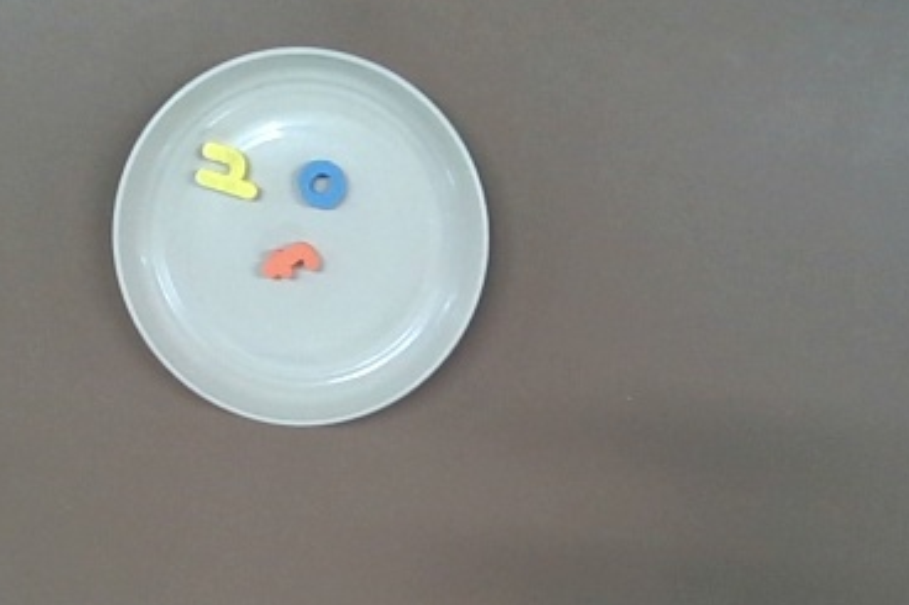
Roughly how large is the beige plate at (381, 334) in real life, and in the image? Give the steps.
Actual span ≈ 20.1 cm
Edges: (112, 237), (490, 237)
Span in pixels = 490 − 112 = 378 px
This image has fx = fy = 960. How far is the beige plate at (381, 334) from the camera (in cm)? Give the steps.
Distance from the camera = focal length × actual span ÷ span in pixels = 960 × 20.1 ÷ 378 = 51.0 cm
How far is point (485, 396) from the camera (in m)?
0.552
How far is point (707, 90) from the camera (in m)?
0.501
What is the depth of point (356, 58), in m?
0.479
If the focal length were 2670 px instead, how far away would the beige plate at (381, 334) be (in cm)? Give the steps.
Distance from the camera = focal length × actual span ÷ span in pixels = 2670 × 20.1 ÷ 378 = 142.0 cm
